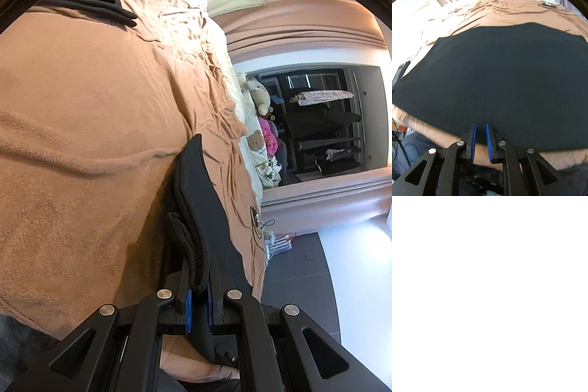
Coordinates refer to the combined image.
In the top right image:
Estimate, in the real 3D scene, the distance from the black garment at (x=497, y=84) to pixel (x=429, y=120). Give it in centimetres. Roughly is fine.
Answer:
14 centimetres.
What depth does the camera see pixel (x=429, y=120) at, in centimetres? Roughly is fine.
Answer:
15 centimetres.
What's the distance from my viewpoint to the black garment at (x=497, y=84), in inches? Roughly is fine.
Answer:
6 inches.
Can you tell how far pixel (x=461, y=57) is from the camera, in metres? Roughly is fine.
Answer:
0.21 metres.
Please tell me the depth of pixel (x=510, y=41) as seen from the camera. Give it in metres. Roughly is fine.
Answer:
0.20 metres.
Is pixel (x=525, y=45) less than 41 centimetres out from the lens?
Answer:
Yep.
